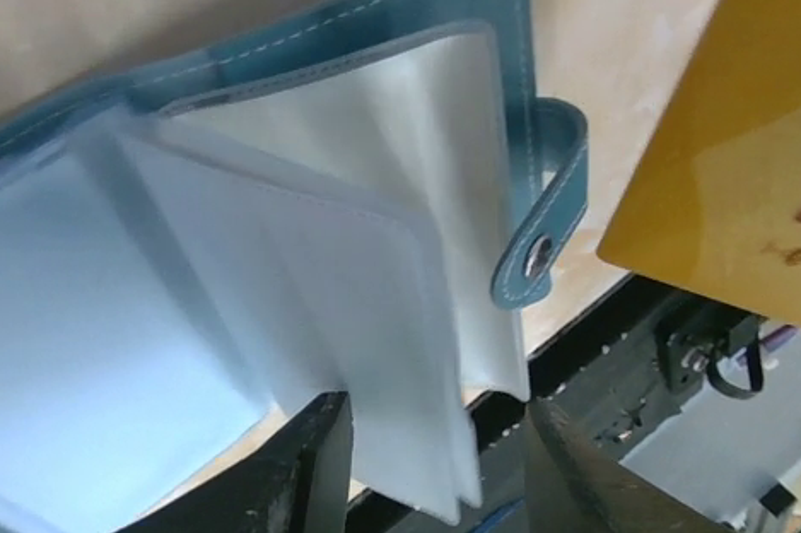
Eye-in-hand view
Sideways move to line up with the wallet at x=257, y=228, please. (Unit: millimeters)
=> About 30mm left, I think.
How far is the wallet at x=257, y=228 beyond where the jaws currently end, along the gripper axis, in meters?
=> 0.013m more.
